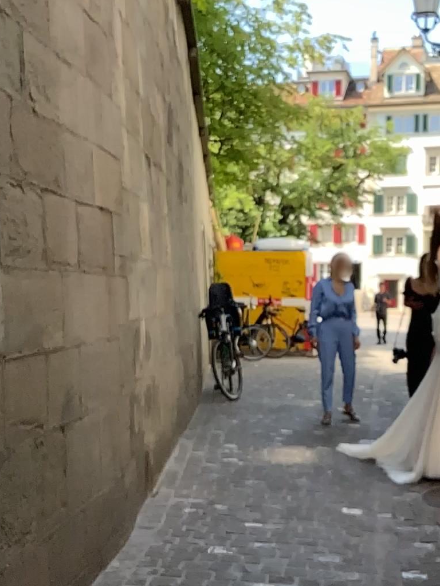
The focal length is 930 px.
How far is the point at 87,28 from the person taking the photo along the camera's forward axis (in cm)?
428

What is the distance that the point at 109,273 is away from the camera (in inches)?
173

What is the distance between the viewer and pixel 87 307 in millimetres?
3993

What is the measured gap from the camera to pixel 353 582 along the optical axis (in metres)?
3.86

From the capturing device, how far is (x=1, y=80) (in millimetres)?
3123

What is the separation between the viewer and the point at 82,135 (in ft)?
13.4

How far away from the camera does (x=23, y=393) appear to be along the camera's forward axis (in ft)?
10.4

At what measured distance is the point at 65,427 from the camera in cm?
365
